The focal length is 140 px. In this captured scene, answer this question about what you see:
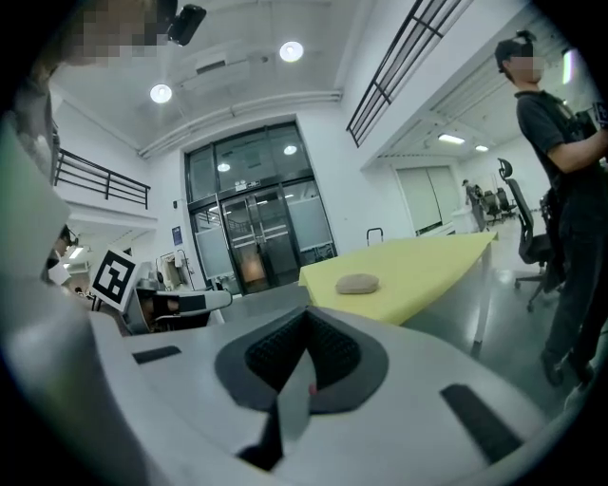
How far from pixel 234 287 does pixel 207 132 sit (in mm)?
4445

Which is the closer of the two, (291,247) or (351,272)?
(351,272)

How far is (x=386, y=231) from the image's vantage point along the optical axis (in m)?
3.417

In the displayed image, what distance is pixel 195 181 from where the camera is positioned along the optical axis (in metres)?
3.439

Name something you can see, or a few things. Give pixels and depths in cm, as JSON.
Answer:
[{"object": "case", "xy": [356, 283], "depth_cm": 47.7}]

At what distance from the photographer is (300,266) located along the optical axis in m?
3.500

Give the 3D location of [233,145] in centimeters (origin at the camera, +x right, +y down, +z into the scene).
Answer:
(-215.2, -272.7, 352.9)

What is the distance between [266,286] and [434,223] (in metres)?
5.367

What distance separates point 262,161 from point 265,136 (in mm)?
889

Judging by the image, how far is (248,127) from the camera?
132.32 inches

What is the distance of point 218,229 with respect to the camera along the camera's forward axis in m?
3.472

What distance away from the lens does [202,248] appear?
3.424m

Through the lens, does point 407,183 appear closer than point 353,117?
No

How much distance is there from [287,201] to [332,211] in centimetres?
118.7

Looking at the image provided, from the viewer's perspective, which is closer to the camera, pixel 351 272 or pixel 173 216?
pixel 351 272

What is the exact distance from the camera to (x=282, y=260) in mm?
3487

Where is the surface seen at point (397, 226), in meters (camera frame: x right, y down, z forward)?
(2.431, -0.310, 3.436)

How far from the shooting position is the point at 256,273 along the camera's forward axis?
3436 millimetres
